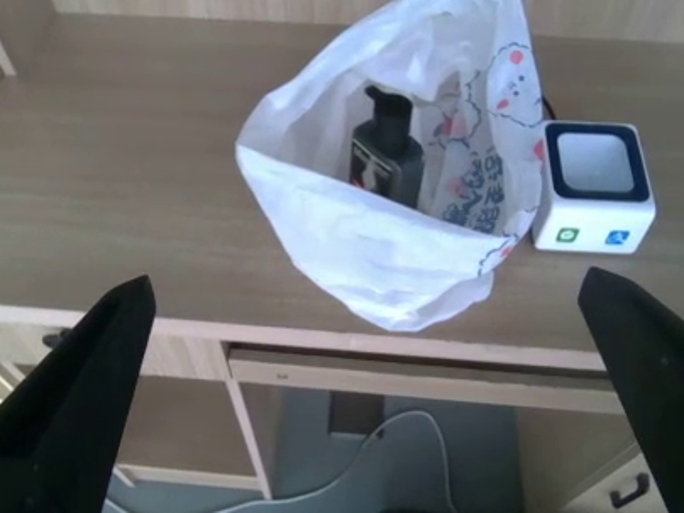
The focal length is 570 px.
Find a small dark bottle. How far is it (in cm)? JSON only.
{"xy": [386, 151], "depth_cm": 45.7}
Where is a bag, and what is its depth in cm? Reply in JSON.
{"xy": [402, 261], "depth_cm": 43.5}
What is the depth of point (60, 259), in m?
0.523
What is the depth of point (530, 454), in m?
1.072
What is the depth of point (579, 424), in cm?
86.9
